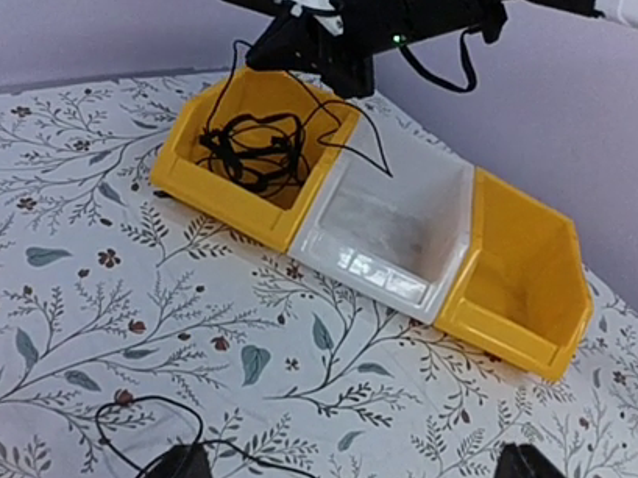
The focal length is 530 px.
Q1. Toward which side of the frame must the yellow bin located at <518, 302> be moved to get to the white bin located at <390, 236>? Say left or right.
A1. Left.

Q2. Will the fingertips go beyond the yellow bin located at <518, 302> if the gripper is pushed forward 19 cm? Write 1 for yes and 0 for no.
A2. 0

